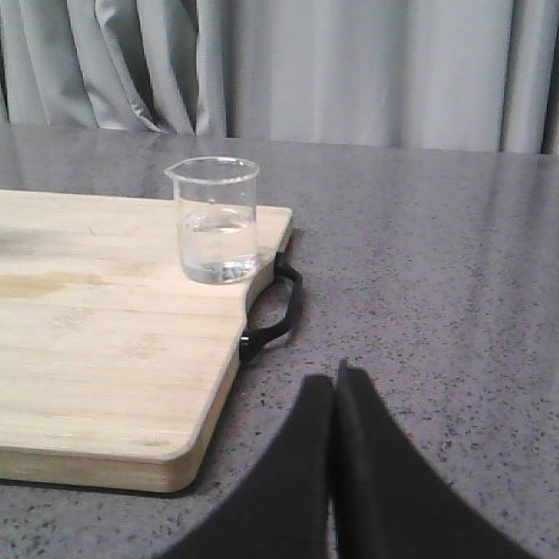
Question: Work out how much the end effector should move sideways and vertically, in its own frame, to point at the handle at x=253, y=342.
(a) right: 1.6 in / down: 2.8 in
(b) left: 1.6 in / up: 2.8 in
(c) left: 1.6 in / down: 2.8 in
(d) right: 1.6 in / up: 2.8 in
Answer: (c)

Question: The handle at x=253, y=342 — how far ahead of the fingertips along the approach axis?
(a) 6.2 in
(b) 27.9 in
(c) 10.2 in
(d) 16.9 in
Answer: (a)

